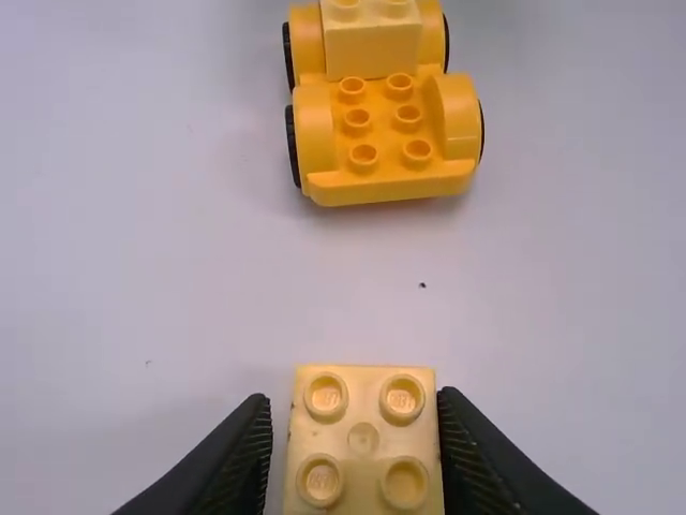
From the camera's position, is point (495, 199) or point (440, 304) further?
point (495, 199)

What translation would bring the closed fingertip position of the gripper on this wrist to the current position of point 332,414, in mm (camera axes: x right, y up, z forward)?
(-4, 3, -9)

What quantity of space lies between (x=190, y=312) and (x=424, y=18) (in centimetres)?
12.3

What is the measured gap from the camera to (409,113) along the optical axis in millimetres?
132

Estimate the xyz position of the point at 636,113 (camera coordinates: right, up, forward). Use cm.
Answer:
(11.3, 5.9, 16.4)

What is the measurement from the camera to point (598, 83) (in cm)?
17.4

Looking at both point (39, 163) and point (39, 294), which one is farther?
point (39, 163)

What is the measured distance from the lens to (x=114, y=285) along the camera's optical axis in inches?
4.98

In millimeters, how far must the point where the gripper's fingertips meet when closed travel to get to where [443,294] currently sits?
47

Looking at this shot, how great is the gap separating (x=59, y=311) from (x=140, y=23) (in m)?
0.153

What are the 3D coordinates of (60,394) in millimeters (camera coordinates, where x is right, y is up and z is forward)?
(-78, -35, 110)

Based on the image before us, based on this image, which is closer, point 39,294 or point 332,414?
point 332,414

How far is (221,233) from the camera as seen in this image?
13.6 centimetres

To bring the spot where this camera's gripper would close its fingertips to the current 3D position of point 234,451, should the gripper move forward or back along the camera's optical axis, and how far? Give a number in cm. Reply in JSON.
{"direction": "back", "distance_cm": 2.8}

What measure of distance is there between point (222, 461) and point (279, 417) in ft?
0.146

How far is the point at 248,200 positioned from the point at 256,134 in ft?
0.106

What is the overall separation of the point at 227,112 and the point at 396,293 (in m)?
0.103

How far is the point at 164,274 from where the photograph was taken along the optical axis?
5.07 inches

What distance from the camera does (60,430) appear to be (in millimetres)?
105

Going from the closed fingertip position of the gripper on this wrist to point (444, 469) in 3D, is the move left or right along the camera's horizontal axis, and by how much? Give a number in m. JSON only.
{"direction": "right", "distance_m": 0.019}

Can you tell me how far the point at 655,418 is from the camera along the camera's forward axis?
0.345ft

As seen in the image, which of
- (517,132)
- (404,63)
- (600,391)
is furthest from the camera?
(517,132)

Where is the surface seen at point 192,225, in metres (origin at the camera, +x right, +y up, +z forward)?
(-0.053, 0.012, 0.138)

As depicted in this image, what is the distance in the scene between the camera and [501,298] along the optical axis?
123mm

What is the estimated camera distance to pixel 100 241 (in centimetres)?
13.5

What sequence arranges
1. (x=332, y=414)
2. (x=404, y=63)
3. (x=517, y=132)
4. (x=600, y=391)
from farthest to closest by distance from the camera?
1. (x=517, y=132)
2. (x=404, y=63)
3. (x=600, y=391)
4. (x=332, y=414)

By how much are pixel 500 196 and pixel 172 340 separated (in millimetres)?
114
